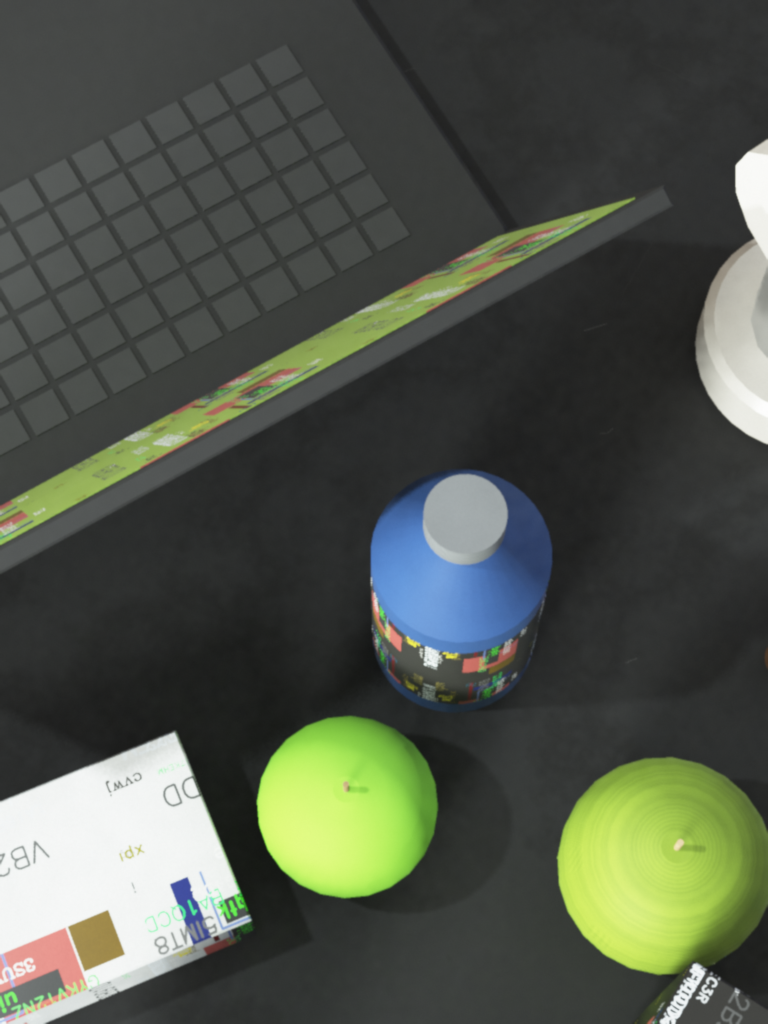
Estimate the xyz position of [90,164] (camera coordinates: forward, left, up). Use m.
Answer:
(1.021, 0.132, 0.156)

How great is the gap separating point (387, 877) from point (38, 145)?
0.371 m

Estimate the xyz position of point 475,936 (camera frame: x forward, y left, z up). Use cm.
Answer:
(92.5, -3.7, -17.2)

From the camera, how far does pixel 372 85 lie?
103.5 cm

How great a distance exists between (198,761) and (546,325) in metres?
0.247

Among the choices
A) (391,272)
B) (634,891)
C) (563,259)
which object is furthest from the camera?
(391,272)

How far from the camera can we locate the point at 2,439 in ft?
3.214

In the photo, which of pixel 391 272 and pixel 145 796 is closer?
pixel 145 796

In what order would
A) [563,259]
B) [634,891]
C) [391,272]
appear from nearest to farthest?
[563,259] → [634,891] → [391,272]

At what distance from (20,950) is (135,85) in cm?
39.5

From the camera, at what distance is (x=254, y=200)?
1015 millimetres

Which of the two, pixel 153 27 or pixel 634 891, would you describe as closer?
pixel 634 891

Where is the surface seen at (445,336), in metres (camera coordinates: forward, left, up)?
(1.009, -0.027, 0.078)

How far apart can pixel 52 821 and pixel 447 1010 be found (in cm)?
17.5

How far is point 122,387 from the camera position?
98.7cm

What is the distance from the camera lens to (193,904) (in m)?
0.891

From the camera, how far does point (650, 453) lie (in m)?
0.991

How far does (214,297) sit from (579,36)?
21.5 cm

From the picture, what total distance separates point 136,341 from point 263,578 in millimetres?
119

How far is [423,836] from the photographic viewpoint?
35.10 inches

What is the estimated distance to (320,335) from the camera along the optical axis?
968 millimetres

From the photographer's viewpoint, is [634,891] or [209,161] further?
[209,161]

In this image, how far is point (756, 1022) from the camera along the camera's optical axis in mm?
716
